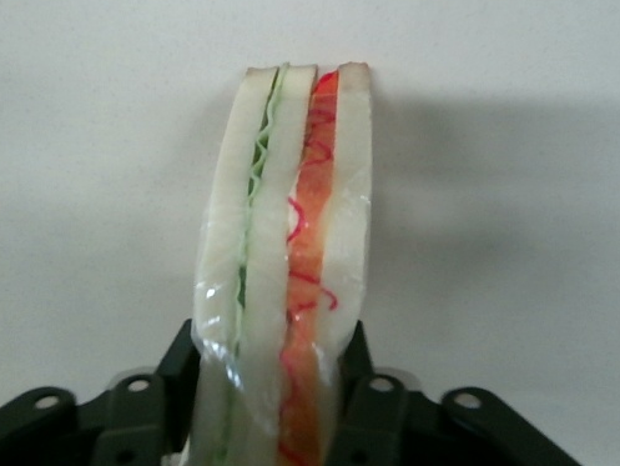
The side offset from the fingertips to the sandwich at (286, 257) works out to 0.005 meters to the right.
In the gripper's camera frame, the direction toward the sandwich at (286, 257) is up.
